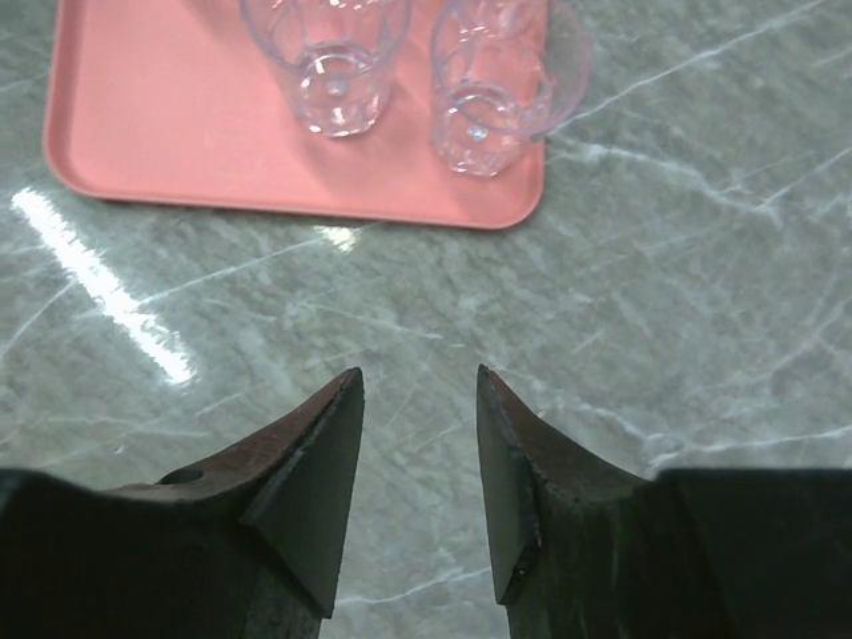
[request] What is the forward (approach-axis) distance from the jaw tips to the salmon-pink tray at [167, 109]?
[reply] The forward offset of the salmon-pink tray from the gripper's fingertips along the approach axis is 229 mm.
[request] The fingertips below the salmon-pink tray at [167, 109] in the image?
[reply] Yes.
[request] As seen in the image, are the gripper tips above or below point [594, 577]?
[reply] In the image, the gripper tips are above point [594, 577].
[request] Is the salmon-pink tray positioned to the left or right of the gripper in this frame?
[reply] To bring the tool in line with the salmon-pink tray, nudge it left.
